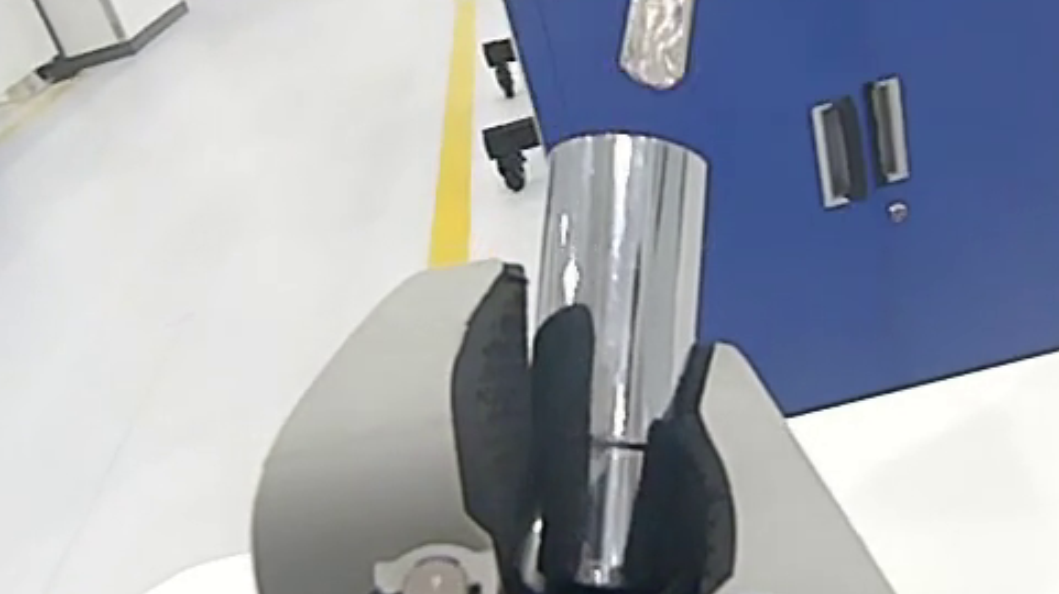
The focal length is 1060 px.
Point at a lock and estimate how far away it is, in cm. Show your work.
Pixel: (624, 293)
Opposite edges: (597, 575), (626, 134)
Apparent size = sqrt((626 - 597)^2 + (575 - 134)^2) = 442 px
Real size: about 5.1 cm
Distance from the camera = focal length * real size / apparent size = 1060 * 5.1 / 442 = 12.2 cm
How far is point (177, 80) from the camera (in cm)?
511.0
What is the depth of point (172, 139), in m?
4.115
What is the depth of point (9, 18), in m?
5.332
